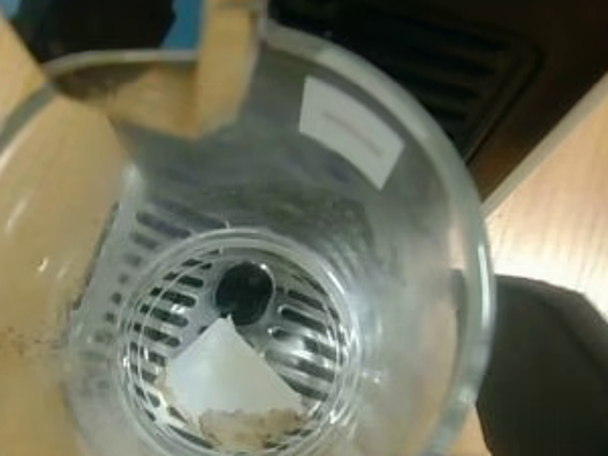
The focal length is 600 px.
- Depth reading at the spot at pixel (x=373, y=45) in cm? Round it.
- 9 centimeters.
- Tell me: the spot at pixel (x=497, y=234) or the spot at pixel (x=509, y=313), which is nearer the camera?
- The spot at pixel (x=509, y=313).
- How much distance separates the camera from the spot at pixel (x=507, y=371) in cm? Round it.
- 10 centimeters.
- Can you see whether the spot at pixel (x=234, y=430) or the spot at pixel (x=552, y=55) is farther from the camera?
- The spot at pixel (x=234, y=430).
- How far away from the viewer does the spot at pixel (x=489, y=88) sit in cm? Round it.
- 9 centimeters.
- Please estimate how far the spot at pixel (x=552, y=55) lies from the spot at pixel (x=373, y=45). (Unit: cm) Round it.
- 2 centimeters.
